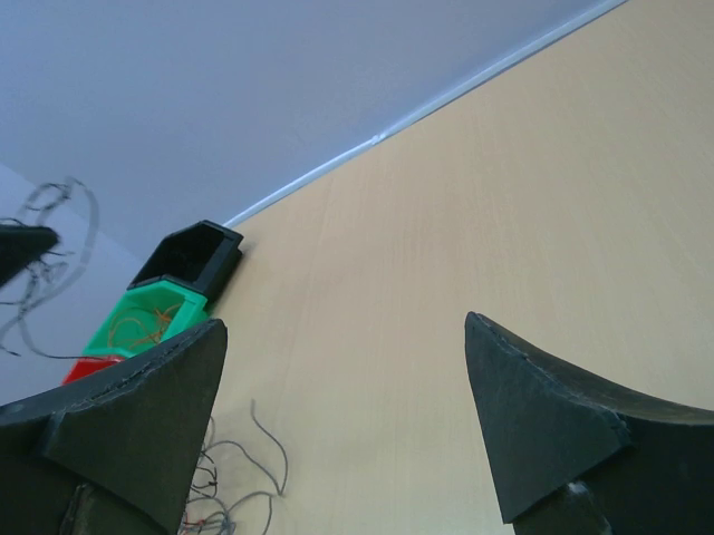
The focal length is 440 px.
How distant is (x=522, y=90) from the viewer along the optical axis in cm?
51.9

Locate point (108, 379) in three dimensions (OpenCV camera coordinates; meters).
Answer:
(-0.052, 0.023, 0.091)

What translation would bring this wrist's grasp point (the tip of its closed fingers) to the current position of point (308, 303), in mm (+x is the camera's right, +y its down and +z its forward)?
(-54, 19, 367)

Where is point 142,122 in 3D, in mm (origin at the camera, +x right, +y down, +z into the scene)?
(-363, -249, 732)

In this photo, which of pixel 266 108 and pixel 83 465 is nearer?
pixel 83 465

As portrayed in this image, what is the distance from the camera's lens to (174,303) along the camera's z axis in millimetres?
666

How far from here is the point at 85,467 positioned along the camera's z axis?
0.242 ft

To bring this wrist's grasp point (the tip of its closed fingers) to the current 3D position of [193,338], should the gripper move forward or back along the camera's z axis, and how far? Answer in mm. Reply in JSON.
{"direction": "back", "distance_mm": 28}

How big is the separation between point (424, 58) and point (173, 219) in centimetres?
58.0

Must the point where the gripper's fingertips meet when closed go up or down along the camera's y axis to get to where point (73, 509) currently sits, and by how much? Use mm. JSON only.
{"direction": "down", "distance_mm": 20}

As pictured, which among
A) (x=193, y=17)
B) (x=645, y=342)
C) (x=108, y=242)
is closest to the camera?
(x=645, y=342)

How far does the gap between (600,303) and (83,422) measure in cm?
30.9

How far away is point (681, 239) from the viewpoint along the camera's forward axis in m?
0.292

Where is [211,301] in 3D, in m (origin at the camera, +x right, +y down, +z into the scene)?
(-0.226, 0.047, 0.673)

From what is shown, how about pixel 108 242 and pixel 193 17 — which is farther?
pixel 108 242

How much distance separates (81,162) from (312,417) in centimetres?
70.7

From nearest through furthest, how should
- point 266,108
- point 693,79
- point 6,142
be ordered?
1. point 693,79
2. point 266,108
3. point 6,142

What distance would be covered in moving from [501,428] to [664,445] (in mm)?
64

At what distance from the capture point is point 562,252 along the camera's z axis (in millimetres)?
344

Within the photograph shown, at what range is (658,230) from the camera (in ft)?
1.002

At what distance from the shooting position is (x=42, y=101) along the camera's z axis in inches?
28.34

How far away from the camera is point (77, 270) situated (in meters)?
0.872

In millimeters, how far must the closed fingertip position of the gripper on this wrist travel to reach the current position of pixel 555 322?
217

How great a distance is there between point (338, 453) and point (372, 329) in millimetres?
117

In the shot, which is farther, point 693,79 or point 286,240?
point 286,240

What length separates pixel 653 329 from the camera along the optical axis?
268 mm

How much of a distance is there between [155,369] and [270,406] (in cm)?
36.7
